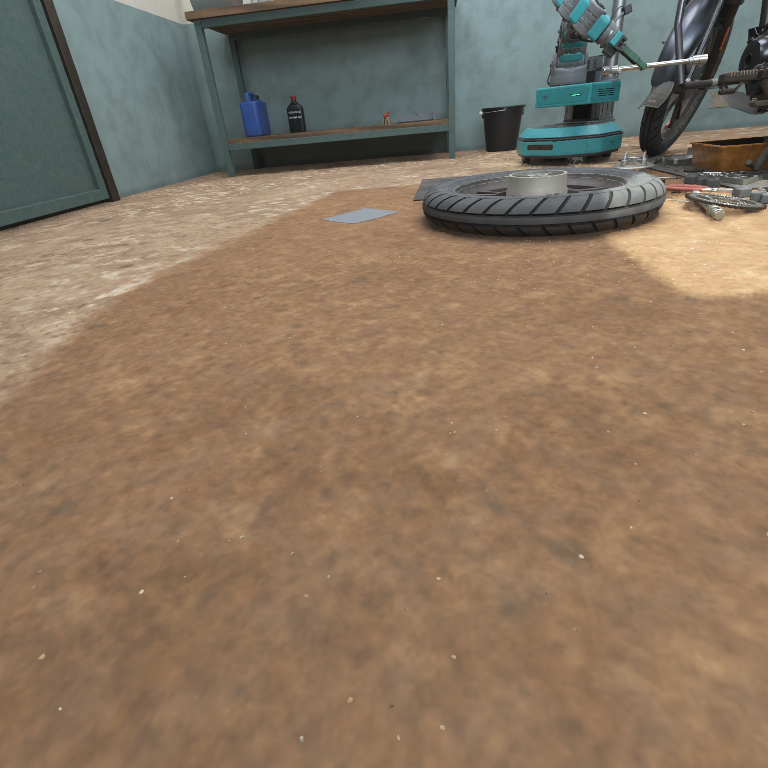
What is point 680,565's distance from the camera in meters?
0.301

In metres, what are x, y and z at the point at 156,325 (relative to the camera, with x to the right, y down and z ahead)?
(-0.377, -0.097, 0.770)

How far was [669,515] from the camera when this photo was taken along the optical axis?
0.337 metres

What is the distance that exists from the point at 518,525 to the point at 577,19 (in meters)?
1.812

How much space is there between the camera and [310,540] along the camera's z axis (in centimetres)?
34.5

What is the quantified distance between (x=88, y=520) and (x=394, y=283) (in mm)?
620

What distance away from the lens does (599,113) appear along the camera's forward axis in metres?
2.267

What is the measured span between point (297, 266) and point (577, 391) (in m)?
0.711

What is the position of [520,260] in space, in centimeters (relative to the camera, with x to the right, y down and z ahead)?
(27.0, -24.4, 92.0)

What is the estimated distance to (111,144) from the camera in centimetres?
252.0

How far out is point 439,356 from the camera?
0.587 meters

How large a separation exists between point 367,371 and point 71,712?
399 millimetres

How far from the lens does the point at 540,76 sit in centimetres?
323.0

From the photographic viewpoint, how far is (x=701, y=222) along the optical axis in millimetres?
1061

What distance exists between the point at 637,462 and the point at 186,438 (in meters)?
0.422

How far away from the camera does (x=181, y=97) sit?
10.595 feet

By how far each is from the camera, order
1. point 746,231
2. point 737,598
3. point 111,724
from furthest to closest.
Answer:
point 746,231 → point 737,598 → point 111,724

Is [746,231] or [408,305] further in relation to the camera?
[746,231]

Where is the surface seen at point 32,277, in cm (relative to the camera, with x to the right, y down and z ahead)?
(-85.8, -26.0, 113.5)

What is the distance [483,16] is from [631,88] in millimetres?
1130

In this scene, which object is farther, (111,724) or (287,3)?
(287,3)

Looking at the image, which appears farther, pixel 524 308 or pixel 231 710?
pixel 524 308

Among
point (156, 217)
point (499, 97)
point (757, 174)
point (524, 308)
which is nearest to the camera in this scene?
point (524, 308)
